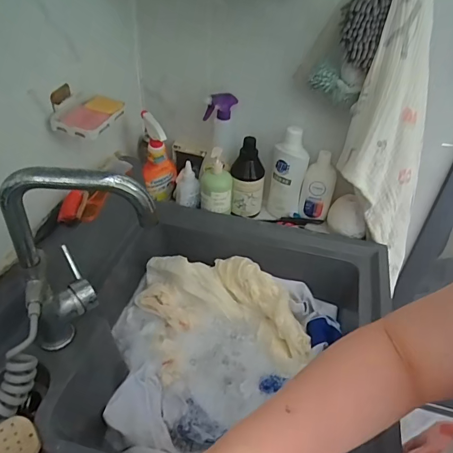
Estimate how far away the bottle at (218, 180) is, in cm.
93.2
